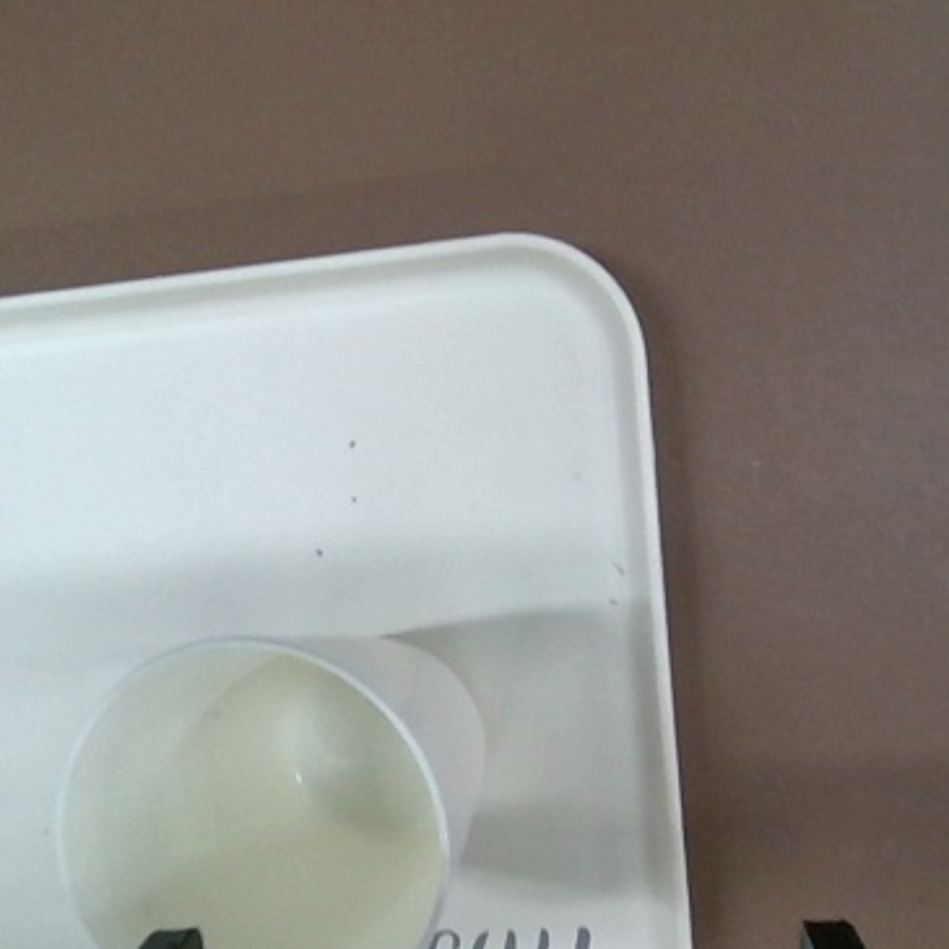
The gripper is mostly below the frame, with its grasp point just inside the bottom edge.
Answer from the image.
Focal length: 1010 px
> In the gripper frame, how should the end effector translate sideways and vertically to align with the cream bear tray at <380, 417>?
left: 37mm, up: 89mm
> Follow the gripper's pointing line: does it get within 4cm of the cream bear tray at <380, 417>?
no
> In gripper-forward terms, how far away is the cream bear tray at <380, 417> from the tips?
109mm
